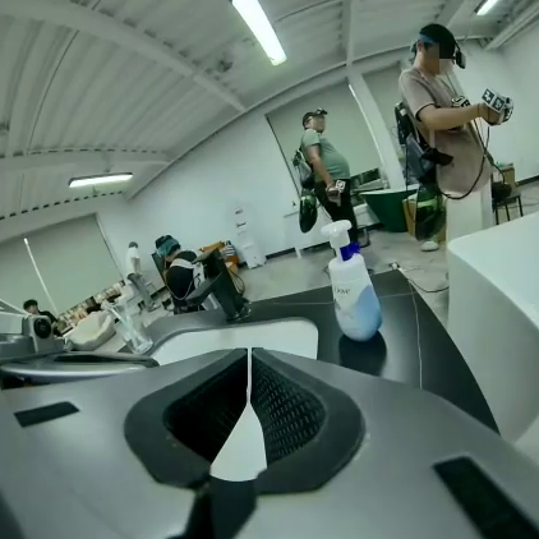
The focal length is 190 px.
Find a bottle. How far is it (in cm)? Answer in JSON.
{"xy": [354, 286], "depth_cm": 22.0}
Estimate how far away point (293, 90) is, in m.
2.696
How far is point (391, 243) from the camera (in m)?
2.146
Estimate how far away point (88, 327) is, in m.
2.873
